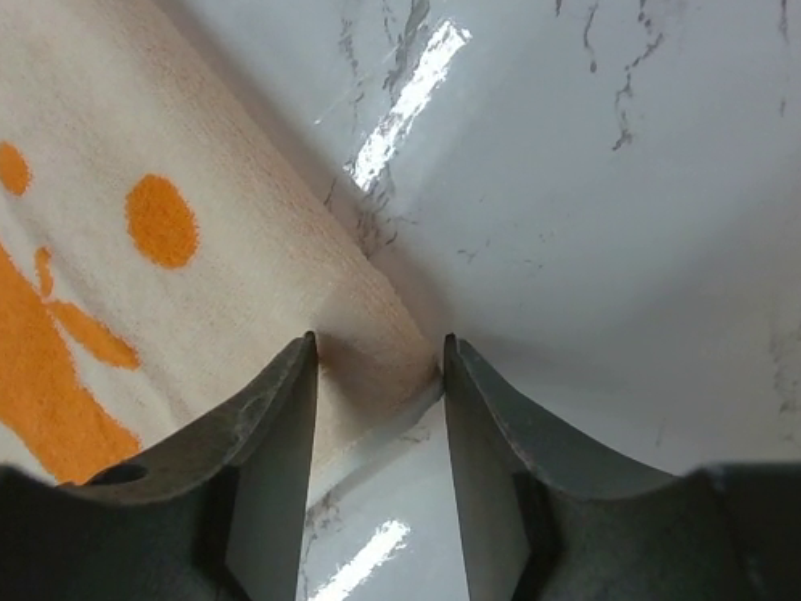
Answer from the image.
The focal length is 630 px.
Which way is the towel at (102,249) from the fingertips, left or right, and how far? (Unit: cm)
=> 8.3 centimetres to the left
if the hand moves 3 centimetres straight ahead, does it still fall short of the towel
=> yes
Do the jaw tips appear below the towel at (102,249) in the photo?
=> yes
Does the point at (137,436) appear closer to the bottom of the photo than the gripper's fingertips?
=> yes
